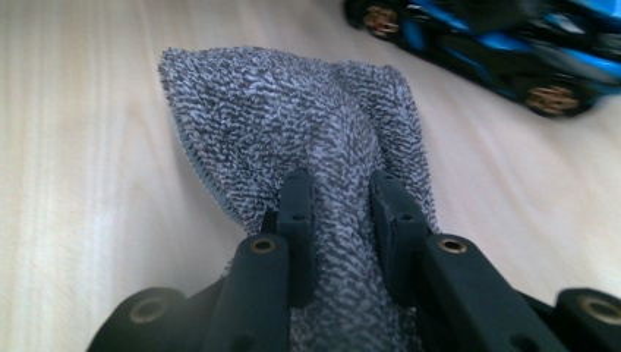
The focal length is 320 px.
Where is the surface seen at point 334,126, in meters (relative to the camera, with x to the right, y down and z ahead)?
(0.007, -0.015, 0.097)

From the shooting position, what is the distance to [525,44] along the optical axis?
0.141 m

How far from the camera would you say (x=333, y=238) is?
3.09 inches

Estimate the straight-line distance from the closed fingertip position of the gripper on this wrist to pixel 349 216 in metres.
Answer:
0.029

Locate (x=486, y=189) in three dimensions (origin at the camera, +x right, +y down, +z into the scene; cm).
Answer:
(7.9, 0.6, 14.1)

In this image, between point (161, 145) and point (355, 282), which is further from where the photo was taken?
point (161, 145)

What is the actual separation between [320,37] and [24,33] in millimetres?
161

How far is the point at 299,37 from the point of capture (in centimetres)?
17.4

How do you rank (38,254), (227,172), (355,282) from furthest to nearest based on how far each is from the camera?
(38,254) → (227,172) → (355,282)

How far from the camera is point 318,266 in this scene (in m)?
0.075

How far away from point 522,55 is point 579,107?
0.037 meters

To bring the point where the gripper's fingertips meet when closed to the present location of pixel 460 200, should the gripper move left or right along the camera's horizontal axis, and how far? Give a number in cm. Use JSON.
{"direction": "right", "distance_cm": 5.7}

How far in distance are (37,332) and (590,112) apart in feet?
0.853

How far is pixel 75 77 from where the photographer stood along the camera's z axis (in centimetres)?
16.2

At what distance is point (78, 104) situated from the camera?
0.507ft

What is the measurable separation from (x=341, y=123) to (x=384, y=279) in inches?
1.88

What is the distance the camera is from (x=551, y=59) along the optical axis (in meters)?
0.137

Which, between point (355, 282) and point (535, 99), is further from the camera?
point (535, 99)

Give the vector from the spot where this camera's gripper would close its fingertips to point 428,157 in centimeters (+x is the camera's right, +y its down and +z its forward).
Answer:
(4.6, -1.5, 3.4)

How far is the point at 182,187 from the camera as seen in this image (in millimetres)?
138

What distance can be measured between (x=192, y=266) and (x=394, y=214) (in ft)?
0.289

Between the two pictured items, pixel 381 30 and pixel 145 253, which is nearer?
pixel 145 253

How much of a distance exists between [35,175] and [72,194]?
0.021 meters

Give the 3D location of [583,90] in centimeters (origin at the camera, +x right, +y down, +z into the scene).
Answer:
(11.9, -3.7, 13.7)

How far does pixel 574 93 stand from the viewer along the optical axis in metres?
0.140

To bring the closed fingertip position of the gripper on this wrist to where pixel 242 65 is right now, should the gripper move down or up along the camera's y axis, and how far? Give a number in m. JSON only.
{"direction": "up", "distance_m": 0.040}

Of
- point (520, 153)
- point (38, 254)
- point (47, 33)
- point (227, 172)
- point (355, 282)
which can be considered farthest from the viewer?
point (47, 33)
